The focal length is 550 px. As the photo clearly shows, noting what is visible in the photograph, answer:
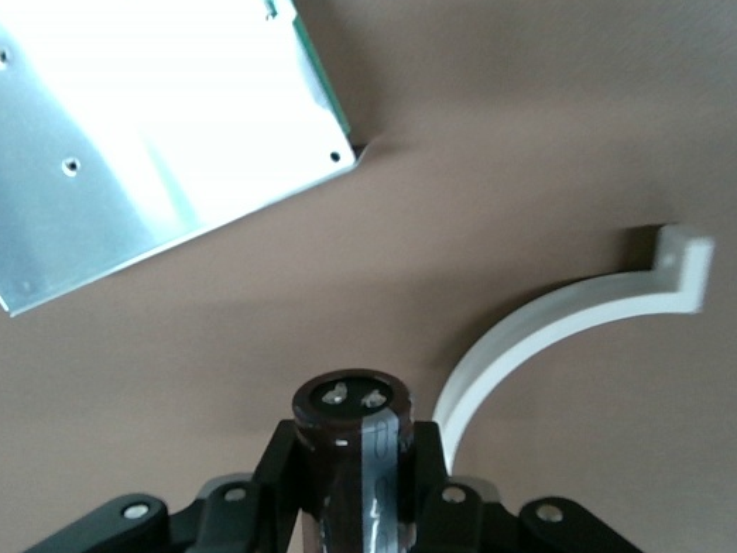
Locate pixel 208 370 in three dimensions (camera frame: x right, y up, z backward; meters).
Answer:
(-0.067, -0.040, -0.235)

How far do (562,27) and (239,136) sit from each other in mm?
109

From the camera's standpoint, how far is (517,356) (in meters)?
0.192

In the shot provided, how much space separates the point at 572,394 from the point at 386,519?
121 millimetres

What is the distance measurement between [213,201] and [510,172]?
101mm

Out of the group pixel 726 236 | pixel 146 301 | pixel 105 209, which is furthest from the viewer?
pixel 146 301

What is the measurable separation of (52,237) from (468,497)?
14.5 centimetres

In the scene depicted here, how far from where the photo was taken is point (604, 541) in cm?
10.0

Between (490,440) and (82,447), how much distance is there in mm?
186

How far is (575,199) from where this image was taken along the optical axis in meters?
0.194

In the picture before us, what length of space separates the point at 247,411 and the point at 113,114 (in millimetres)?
136

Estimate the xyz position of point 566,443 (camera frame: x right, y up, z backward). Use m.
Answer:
(0.086, -0.072, -0.234)

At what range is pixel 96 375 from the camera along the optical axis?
0.790 ft

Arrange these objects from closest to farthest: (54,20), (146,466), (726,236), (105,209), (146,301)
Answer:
1. (54,20)
2. (105,209)
3. (726,236)
4. (146,301)
5. (146,466)

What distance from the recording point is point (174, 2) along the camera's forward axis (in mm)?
143

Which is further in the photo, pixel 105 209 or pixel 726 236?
pixel 726 236

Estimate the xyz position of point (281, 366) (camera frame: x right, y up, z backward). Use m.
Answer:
(-0.036, -0.037, -0.231)

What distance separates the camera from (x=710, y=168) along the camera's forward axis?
0.185m

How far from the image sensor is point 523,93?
0.596ft

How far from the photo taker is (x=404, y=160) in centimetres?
19.4

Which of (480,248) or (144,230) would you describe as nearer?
(144,230)

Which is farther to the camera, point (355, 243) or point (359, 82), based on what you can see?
point (355, 243)

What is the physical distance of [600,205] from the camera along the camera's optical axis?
194mm
